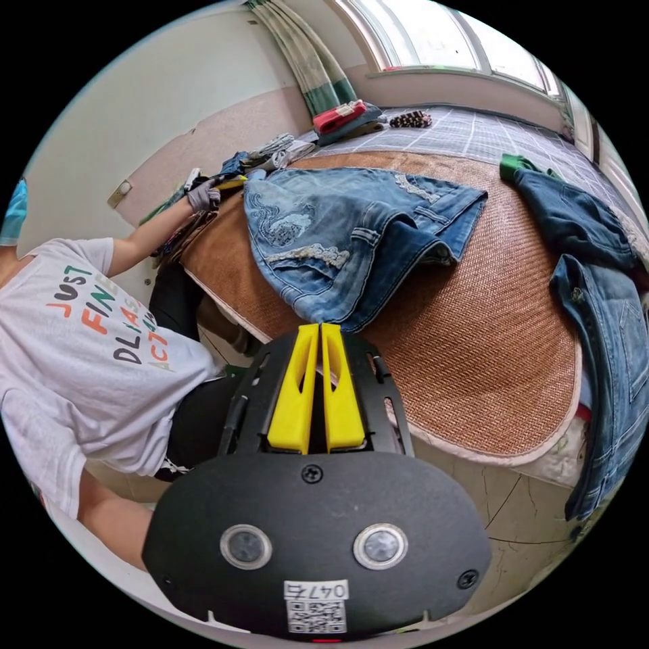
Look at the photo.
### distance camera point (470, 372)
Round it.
~8 in

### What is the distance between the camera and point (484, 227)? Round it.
~11 in

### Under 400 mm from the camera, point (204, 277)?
No

